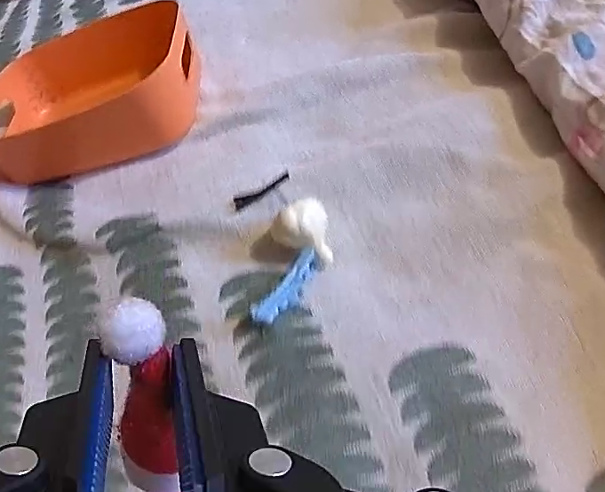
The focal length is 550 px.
In this image, the depth of pixel (341, 423) is roughly 10 inches.
As far as I can tell, the orange bin near (95, 112) is 14 inches from the camera.
The distance from pixel (412, 421) to the orange bin near (95, 112) is 11 inches.
Pixel (370, 261) and pixel (497, 110) are 6 inches apart.
Pixel (370, 261) lies at roughly 13 inches from the camera.
Out of pixel (412, 421) and pixel (497, 110), the one further from the camera is pixel (497, 110).
Pixel (316, 414) sits 10 inches from the camera.
